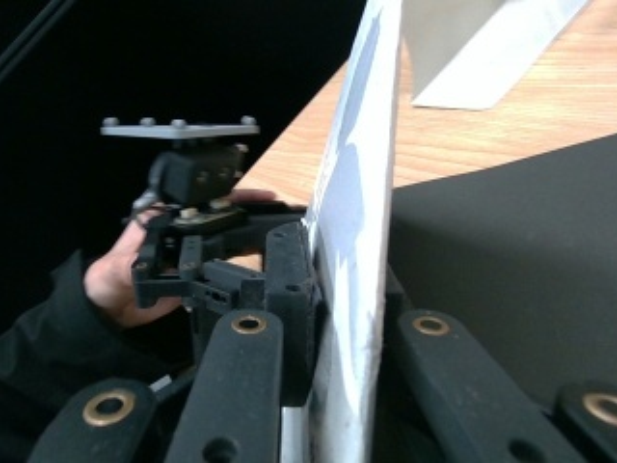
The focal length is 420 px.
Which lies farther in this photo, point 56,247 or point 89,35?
point 56,247

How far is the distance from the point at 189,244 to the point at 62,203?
1.02 m

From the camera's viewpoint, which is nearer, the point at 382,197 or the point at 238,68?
the point at 382,197

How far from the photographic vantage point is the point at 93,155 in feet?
3.40

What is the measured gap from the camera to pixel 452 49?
1.174ft

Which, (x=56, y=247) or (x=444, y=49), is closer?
(x=444, y=49)

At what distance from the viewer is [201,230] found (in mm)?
242

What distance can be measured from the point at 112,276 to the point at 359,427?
11.30 inches

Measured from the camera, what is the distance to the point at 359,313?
7.1cm

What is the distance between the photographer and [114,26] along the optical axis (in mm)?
956

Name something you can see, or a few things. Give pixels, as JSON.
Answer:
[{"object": "black endpaper", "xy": [550, 261]}]

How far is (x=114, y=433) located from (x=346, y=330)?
3.9 cm

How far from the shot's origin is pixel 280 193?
44.3 cm

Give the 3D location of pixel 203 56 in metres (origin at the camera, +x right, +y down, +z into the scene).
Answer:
(-0.265, -0.440, 1.037)

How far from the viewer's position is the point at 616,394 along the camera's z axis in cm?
5.8

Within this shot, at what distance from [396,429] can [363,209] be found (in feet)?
0.12

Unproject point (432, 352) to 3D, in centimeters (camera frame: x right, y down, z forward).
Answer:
(1.9, 1.9, 6.6)

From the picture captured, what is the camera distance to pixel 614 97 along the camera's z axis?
221mm
